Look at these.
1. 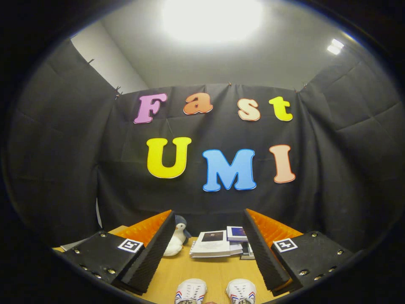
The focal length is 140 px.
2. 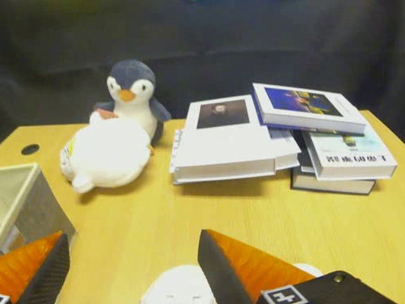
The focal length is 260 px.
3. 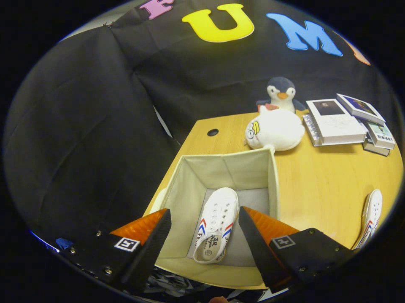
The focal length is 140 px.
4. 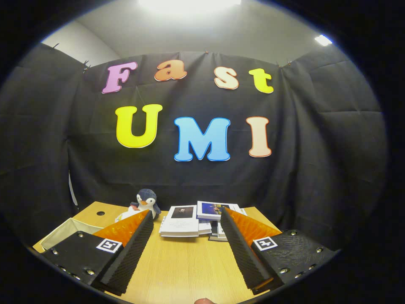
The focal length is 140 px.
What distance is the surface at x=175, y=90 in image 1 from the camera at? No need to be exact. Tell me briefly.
Roughly 1172 millimeters from the viewpoint.
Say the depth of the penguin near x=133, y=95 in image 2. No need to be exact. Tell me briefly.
Estimated at 519 millimeters.
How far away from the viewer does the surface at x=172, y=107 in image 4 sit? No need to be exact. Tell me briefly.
Roughly 845 millimeters.
